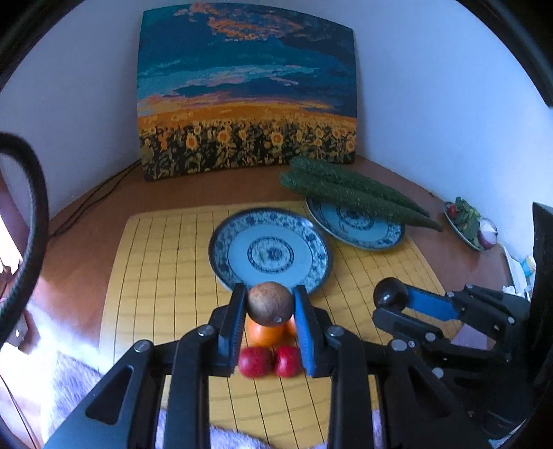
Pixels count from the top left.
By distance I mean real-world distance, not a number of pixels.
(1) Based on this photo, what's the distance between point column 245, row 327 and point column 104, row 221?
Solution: 29.1 centimeters.
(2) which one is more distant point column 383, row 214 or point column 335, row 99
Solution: Point column 335, row 99.
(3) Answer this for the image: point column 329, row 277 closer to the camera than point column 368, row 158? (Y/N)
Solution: Y.
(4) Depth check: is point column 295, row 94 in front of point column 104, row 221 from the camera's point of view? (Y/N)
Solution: N.
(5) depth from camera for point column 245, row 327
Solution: 19.6 centimeters.
